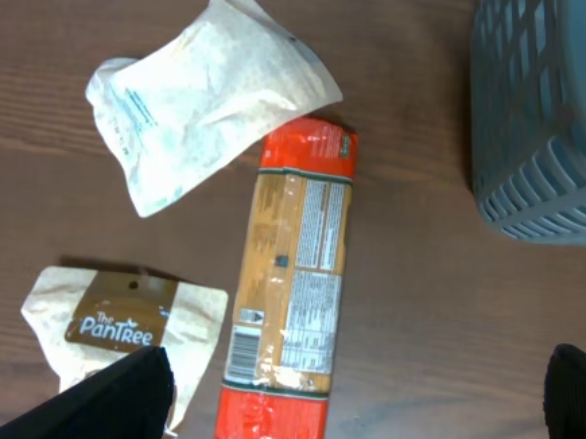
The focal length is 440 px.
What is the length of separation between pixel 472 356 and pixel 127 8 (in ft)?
1.56

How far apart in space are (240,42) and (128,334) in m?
0.26

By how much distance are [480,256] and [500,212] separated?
85mm

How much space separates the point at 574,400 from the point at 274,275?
30.0 cm

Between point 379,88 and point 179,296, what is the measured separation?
0.27 metres

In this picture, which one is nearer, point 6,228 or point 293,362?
point 293,362

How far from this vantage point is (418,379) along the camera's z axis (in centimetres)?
36.7

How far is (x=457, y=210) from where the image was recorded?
390 mm

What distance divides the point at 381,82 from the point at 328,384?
282 mm

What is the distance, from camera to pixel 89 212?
426 mm

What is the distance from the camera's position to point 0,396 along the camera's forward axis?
0.40m

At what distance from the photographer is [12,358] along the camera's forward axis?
0.41 meters

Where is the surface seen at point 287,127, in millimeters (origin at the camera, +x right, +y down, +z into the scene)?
(-4, -81, 388)

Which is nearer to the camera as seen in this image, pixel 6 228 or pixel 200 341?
pixel 200 341

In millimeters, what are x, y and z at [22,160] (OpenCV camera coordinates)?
(-253, -55, 443)

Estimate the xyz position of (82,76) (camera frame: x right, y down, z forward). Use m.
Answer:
(-0.205, -0.141, 0.454)

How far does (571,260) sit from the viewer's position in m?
0.37

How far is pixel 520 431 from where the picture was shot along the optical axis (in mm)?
349

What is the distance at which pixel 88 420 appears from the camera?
75mm

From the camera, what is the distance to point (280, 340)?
357 mm

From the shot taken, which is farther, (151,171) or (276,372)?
(151,171)
